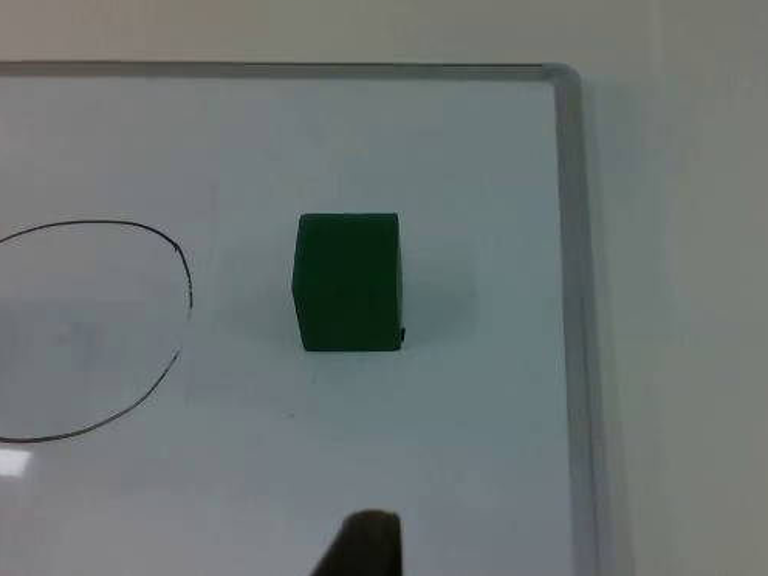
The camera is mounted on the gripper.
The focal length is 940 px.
Numbering the items starting from the image's left edge, which gets number 1, the circle or the green cube at (349, 281)?
a: the green cube
b: the circle
=> b: the circle
From the camera's angle, does the circle head right if it's pushed at the green cube at (349, 281)?
a: no
b: yes
=> b: yes
